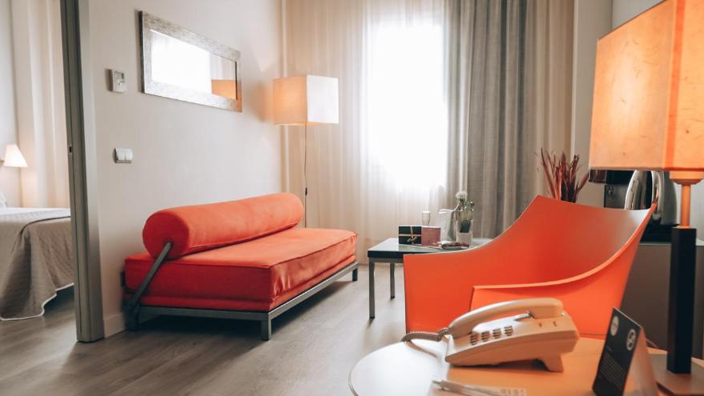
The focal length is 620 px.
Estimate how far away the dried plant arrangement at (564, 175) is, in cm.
332.8
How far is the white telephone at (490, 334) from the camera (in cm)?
117.3
